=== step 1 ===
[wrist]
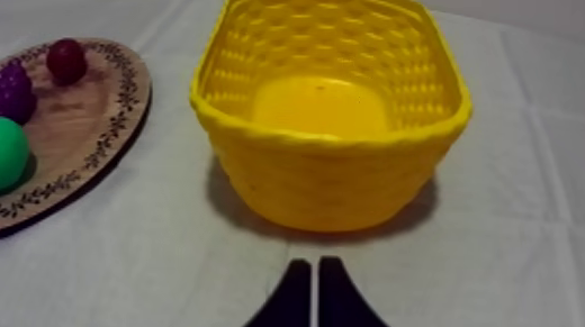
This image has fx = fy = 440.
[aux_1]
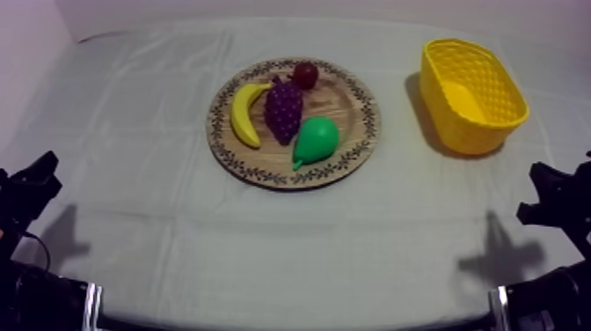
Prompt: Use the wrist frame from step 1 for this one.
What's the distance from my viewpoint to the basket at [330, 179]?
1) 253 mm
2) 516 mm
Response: 1

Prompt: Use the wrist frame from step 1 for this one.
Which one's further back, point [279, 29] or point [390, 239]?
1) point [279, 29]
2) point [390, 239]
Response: 1

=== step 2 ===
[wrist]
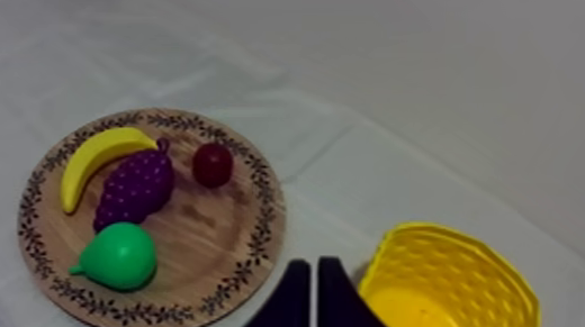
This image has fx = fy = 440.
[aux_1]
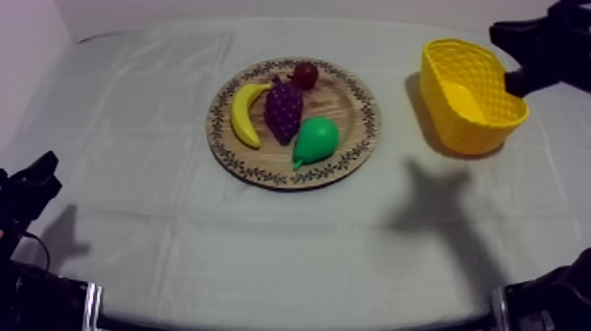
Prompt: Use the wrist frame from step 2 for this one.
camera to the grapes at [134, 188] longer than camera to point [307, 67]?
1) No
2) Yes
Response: 1

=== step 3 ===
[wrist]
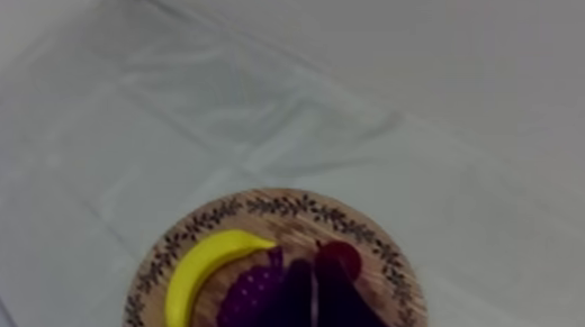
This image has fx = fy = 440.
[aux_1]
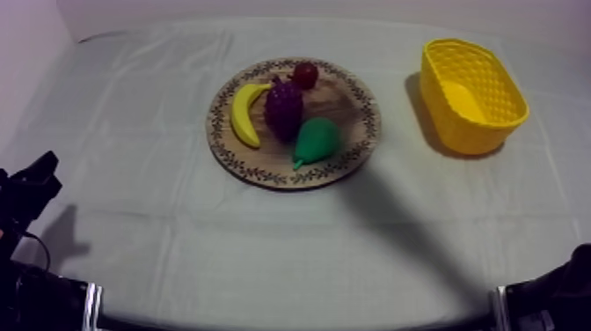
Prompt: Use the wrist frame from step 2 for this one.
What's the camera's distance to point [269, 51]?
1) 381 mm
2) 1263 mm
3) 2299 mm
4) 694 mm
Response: 4

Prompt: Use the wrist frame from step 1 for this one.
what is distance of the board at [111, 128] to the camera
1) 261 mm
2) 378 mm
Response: 2

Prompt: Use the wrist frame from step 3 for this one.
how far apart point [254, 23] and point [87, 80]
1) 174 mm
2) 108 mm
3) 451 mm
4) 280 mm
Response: 4

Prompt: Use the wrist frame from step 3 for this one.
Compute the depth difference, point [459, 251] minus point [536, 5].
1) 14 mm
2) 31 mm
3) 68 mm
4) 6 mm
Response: 3

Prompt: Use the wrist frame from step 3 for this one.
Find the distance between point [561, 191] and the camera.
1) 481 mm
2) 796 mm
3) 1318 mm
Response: 1

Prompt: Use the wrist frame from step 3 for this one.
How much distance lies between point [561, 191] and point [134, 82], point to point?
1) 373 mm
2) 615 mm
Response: 2

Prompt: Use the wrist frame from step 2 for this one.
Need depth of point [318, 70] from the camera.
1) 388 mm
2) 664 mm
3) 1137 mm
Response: 2

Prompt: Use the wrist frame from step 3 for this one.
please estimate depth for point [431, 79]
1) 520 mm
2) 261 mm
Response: 1

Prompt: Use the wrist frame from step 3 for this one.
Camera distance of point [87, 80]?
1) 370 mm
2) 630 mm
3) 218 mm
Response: 2

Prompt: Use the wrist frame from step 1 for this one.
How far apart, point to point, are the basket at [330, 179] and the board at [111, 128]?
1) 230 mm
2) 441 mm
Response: 1

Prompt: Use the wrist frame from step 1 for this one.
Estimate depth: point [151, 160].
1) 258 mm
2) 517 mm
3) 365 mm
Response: 3

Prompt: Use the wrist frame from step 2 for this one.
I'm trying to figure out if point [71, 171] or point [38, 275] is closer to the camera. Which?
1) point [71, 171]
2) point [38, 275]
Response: 2

